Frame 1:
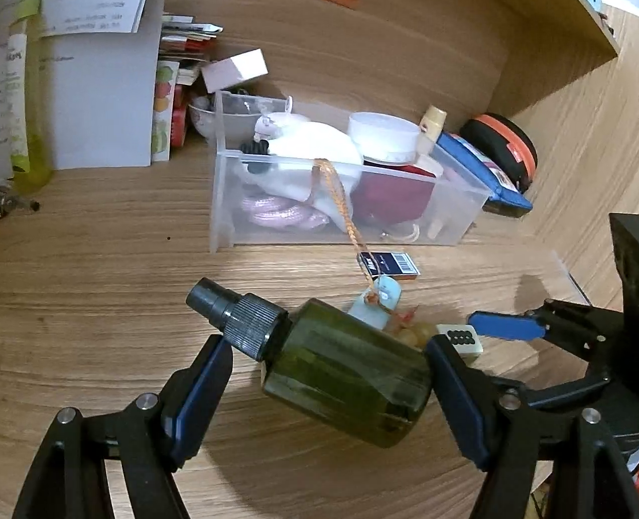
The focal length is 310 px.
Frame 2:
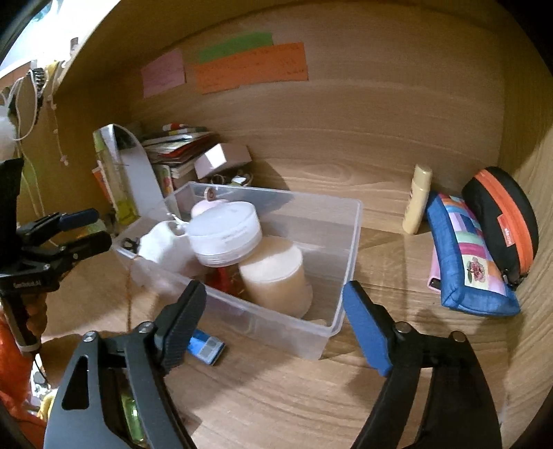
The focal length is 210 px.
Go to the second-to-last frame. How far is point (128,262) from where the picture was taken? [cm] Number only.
18.4
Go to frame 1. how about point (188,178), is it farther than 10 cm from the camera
Yes
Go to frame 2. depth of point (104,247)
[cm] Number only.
14.2
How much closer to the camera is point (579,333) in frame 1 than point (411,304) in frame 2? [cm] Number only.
4.0
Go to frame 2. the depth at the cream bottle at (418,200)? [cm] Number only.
23.6
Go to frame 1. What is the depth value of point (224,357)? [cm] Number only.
9.9
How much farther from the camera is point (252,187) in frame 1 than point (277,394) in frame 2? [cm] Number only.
5.1
